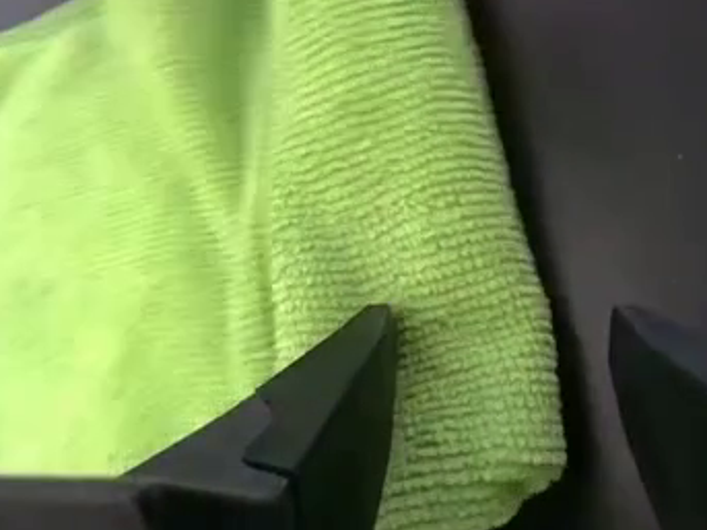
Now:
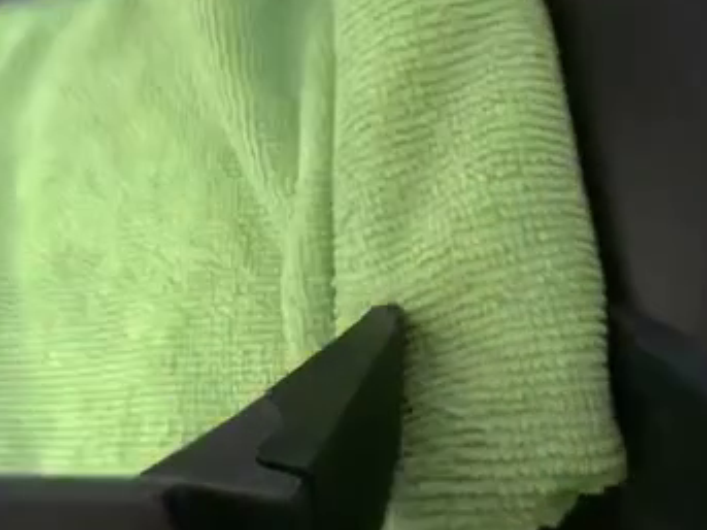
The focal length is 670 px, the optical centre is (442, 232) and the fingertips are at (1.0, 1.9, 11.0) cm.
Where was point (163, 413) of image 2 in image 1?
[113, 432]
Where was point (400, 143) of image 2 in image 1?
[338, 169]
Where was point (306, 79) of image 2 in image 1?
[255, 113]
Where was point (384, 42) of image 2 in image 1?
[321, 75]
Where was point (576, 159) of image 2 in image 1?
[509, 186]
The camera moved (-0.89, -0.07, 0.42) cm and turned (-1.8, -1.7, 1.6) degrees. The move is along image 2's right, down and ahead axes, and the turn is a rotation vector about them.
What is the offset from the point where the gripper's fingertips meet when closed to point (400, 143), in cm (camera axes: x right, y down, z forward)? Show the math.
Match in image 1: (338, 169)
Lens distortion: small
With the camera's turn undone = (338, 169) rotated by (1.8, 1.7, -1.6) degrees = (356, 151)
Parallax in x = 356 - 400 = -44 px
Pixels from centre = 356 - 442 = -86 px
Depth = (focal length * move right - pixels from centre * move ahead) / parallax = (670 * (-0.89) - (-86) * 0.42) / (-44) = (-596.3 - (-36.12)) / (-44) = -560.18 / (-44) = 12.7 cm
Right of the camera = (x - centre x) * depth / focal length = (400 - 442) * 12.7 / 670 = -0.8 cm
Down from the camera = (y - centre y) * depth / focal length = (143 - 232) * 12.7 / 670 = -1.7 cm
Offset = (right, down, depth) - fingertips = (-0.8, -1.7, 12.7) - (1.0, 1.9, 11.0) = (-1.8, -3.6, 1.7) cm
If I closed now, would that point be between the fingertips? no
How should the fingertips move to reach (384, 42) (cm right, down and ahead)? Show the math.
Match in image 1: (321, 75)
Lens distortion: small
With the camera's turn undone = (321, 75) rotated by (1.8, 1.7, -1.6) degrees = (336, 57)
Parallax in x = 336 - 384 = -48 px
Pixels from centre = 336 - 442 = -106 px
Depth = (focal length * move right - pixels from centre * move ahead) / parallax = (670 * (-0.89) - (-106) * 0.42) / (-48) = (-596.3 - (-44.52)) / (-48) = -551.78 / (-48) = 11.5 cm
Right of the camera = (x - centre x) * depth / focal length = (384 - 442) * 11.5 / 670 = -1.0 cm
Down from the camera = (y - centre y) * depth / focal length = (42 - 232) * 11.5 / 670 = -3.3 cm
Offset = (right, down, depth) - fingertips = (-1.0, -3.3, 11.5) - (1.0, 1.9, 11.0) = (-2.0, -5.2, 0.5) cm
If I closed now, would that point be between the fingertips? no
